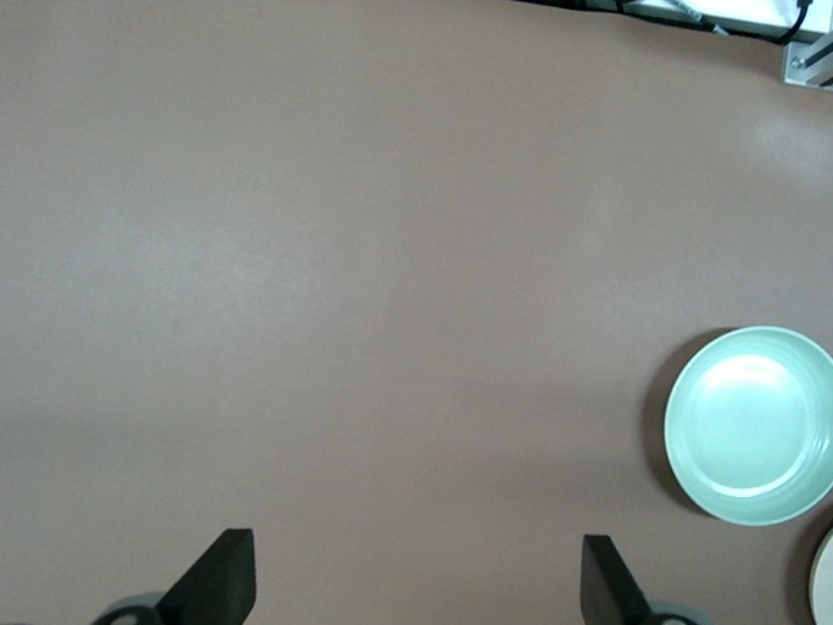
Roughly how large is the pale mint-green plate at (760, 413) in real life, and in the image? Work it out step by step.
Real size ≈ 19.9 cm
Edges: (689, 495), (828, 356)
Size in pixels = √((828 - 689)² + (495 - 356)²) = 197 px
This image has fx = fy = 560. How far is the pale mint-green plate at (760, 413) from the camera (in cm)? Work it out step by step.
Distance from the camera = focal length · real size / size in pixels = 560 · 19.9 / 197 = 56.6 cm
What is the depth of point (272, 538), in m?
0.54
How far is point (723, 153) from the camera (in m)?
0.56
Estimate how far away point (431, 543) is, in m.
0.55
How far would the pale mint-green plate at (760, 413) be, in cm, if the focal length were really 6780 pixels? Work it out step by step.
Distance from the camera = focal length · real size / size in pixels = 6780 · 19.9 / 197 = 684.9 cm
